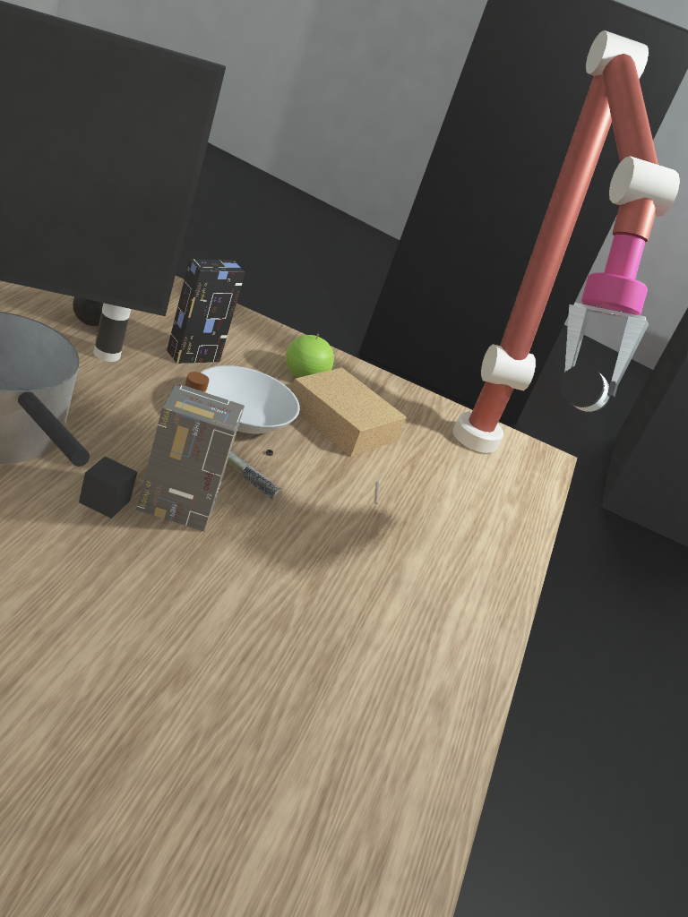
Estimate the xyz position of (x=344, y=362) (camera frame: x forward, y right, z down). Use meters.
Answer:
(1.852, 0.001, -0.176)

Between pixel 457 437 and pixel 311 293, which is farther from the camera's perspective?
pixel 311 293

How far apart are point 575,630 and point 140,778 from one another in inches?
69.43

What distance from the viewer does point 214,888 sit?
0.92m

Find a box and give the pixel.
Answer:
(347, 411)

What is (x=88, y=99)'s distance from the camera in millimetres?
1331

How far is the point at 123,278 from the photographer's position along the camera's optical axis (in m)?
1.48

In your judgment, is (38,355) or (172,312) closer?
(38,355)

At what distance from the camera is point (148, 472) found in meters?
1.29

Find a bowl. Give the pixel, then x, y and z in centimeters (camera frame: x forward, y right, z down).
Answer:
(255,397), at (163.1, -14.2, -9.9)

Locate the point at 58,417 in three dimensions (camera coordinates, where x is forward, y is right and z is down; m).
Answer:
(1.343, -0.379, -0.054)

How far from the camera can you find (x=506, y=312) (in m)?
3.23

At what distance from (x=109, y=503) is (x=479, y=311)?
2.16 meters

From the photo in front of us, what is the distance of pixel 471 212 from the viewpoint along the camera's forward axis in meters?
3.12

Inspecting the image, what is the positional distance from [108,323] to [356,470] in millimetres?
445

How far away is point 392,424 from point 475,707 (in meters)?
0.55

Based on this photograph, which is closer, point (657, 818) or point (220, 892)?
point (220, 892)

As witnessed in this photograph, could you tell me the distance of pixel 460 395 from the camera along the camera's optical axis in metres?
3.40

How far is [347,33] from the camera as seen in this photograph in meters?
4.27
